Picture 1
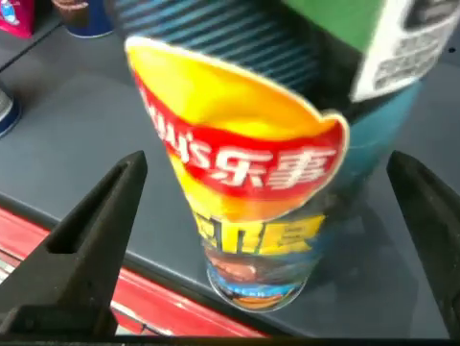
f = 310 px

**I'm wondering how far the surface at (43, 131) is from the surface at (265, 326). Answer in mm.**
Around 223 mm

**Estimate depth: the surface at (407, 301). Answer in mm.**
Around 185 mm

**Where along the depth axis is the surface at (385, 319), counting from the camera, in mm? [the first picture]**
Around 179 mm

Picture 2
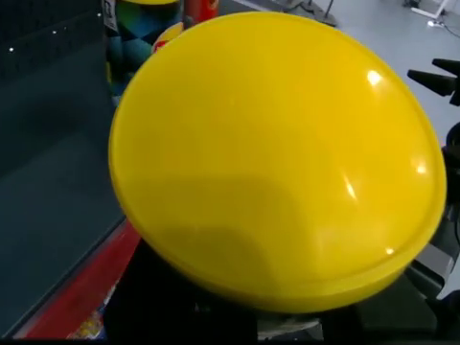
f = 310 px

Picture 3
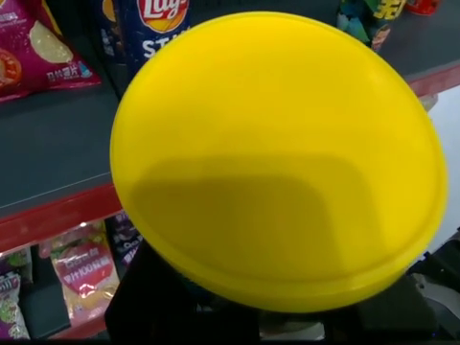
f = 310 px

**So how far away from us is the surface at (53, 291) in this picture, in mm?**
Around 635 mm

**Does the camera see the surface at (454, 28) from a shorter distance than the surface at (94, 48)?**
No

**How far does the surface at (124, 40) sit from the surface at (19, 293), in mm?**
Around 594 mm

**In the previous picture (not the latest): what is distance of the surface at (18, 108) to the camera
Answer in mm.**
Around 413 mm

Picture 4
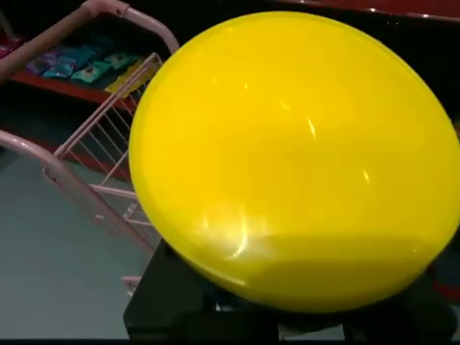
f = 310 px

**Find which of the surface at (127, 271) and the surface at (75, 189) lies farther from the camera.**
The surface at (127, 271)

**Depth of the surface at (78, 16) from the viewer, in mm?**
Around 666 mm

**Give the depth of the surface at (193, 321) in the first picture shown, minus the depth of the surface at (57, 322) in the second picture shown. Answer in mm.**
-67 mm

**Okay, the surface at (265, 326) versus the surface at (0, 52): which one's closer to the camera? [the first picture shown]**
The surface at (265, 326)

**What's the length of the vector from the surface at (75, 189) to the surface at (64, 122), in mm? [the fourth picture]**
Around 1524 mm

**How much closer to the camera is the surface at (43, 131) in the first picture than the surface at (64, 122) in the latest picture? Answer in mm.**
1562 mm

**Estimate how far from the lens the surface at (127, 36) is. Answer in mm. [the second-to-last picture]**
Around 277 mm

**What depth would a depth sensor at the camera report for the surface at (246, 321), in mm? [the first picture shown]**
Around 182 mm

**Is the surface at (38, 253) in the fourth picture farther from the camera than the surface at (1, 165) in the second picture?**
Yes

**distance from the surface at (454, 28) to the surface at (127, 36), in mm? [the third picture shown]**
Around 627 mm

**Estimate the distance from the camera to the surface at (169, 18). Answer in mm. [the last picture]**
Around 1119 mm

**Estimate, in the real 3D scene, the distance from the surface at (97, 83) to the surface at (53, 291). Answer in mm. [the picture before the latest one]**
Around 460 mm

